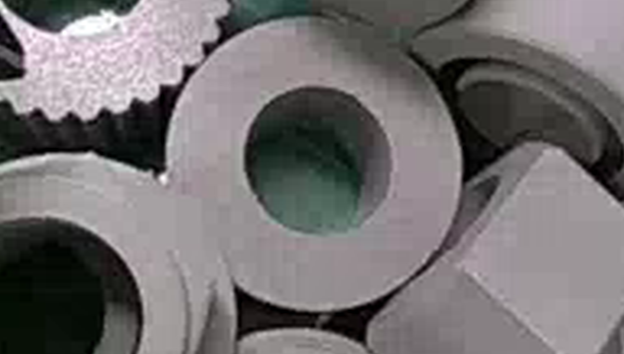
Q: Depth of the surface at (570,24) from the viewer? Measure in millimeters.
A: 208 mm
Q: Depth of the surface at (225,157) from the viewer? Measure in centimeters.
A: 22.9 cm
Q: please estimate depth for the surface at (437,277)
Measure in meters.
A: 0.208 m
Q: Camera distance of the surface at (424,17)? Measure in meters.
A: 0.229 m
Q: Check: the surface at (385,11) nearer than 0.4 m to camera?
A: yes
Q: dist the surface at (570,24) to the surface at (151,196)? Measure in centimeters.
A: 13.1 cm
